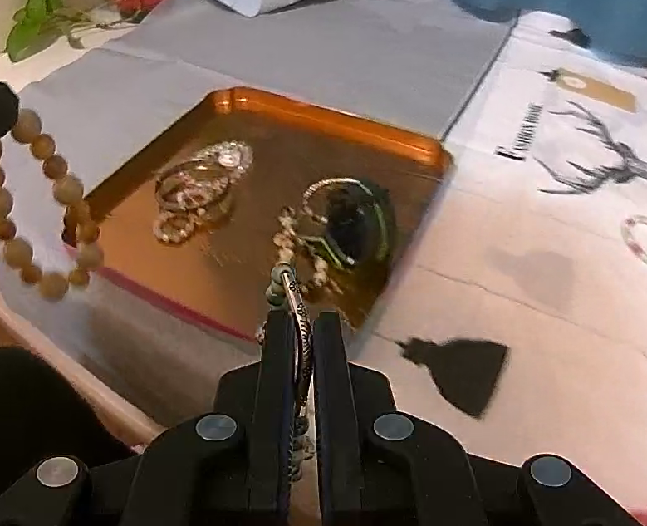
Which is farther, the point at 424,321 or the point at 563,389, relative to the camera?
the point at 424,321

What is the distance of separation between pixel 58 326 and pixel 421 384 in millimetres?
296

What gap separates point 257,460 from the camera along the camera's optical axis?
0.259 feet

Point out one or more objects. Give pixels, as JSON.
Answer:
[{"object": "green beaded chain bracelet", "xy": [277, 277]}]

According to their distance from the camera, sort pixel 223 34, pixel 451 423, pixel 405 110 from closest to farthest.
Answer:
pixel 451 423 < pixel 405 110 < pixel 223 34

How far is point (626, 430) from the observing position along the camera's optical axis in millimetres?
258

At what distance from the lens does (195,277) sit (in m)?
0.345

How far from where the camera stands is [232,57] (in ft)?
1.900

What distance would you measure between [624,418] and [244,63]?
20.80 inches

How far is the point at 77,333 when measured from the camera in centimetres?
36.9

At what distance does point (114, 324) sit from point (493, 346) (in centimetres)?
24.6

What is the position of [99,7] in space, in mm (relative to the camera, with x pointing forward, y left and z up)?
(746, 390, 433)

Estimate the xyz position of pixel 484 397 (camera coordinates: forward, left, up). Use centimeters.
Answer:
(28.1, -9.3, -8.0)

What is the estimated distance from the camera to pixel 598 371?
0.287m

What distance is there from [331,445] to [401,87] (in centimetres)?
50.1

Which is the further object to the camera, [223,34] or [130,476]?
[223,34]

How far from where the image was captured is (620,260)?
350 mm

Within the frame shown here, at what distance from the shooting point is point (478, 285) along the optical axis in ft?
1.114
